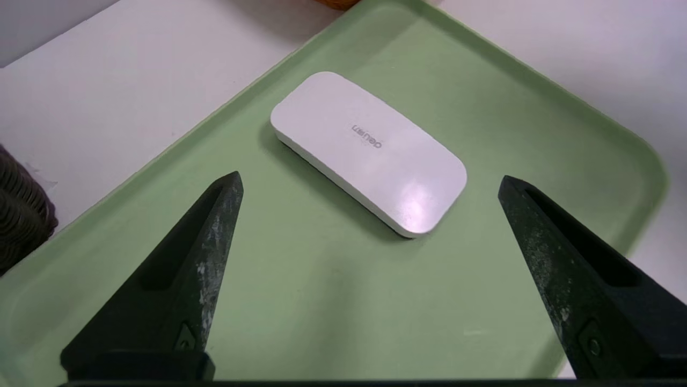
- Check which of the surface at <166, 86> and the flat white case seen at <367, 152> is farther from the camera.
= surface at <166, 86>
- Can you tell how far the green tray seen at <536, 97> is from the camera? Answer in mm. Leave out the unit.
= 270
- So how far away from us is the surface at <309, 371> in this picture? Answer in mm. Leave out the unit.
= 194
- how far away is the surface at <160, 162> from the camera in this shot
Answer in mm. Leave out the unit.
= 234
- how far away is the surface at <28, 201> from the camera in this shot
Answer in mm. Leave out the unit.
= 196
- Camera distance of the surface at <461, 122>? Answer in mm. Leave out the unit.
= 259
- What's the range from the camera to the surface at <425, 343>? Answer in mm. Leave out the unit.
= 201
